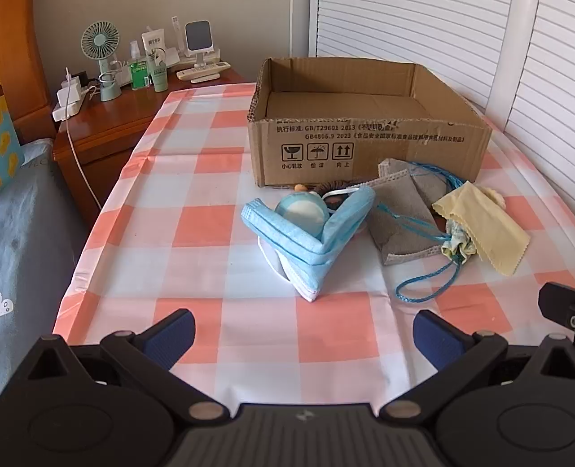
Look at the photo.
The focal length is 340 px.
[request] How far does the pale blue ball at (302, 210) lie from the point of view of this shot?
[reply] Roughly 0.256 meters.
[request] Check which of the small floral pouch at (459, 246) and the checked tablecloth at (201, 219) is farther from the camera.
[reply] My answer is the checked tablecloth.
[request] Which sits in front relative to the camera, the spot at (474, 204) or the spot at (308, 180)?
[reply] the spot at (474, 204)
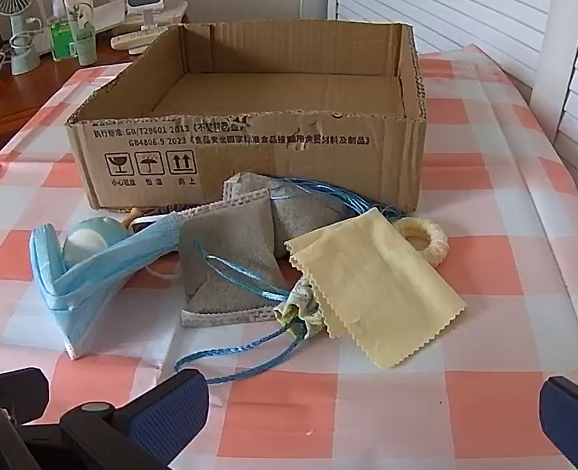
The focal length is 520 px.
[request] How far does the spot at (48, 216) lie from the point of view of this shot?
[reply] Roughly 0.392 meters.
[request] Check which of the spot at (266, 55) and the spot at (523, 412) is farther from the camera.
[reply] My answer is the spot at (266, 55).
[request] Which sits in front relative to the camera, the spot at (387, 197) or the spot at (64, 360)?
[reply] the spot at (64, 360)
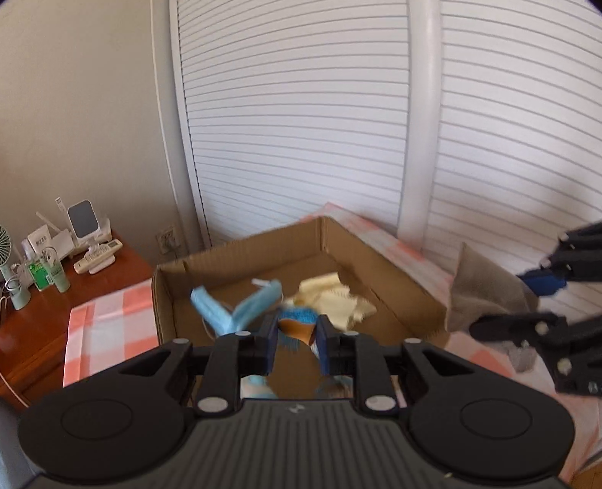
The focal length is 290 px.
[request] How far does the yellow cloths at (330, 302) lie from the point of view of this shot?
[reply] Roughly 0.317 meters.
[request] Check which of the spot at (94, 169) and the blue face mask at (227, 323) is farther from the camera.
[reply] My answer is the spot at (94, 169).
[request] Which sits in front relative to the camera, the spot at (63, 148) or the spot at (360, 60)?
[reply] the spot at (360, 60)
